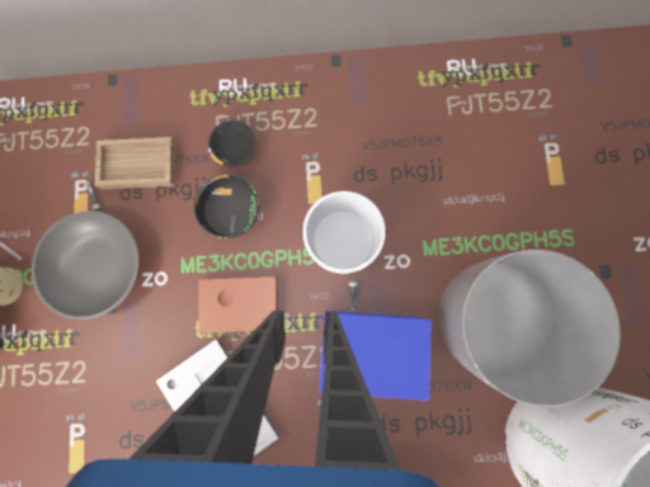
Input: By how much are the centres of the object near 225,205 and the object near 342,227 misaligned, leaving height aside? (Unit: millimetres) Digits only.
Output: 125
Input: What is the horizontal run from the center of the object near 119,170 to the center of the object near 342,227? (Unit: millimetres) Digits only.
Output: 241
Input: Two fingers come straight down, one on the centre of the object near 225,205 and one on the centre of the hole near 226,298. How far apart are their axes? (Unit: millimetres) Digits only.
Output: 94
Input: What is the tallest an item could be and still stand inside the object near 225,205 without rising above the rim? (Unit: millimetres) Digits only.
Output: 18
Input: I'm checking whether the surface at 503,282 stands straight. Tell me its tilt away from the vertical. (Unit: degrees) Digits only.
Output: 90
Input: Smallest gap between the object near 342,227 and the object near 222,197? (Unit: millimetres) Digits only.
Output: 56
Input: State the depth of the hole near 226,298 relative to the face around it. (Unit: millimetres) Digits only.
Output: 5
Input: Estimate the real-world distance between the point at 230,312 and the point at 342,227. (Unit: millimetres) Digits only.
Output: 144
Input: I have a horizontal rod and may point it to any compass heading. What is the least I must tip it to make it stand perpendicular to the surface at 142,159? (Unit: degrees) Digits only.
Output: 90
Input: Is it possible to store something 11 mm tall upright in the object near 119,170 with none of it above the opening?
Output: No.
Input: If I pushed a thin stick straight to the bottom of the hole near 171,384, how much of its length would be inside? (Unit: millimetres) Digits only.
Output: 7
